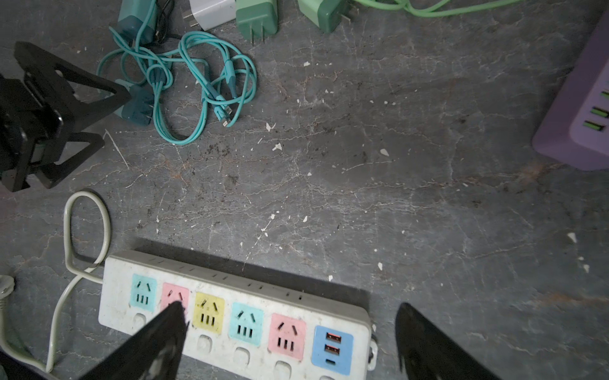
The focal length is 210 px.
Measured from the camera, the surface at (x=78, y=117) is 17.8 cm away.
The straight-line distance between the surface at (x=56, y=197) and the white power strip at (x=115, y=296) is 19.4 cm.
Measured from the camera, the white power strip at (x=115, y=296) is 24.6 cm away.
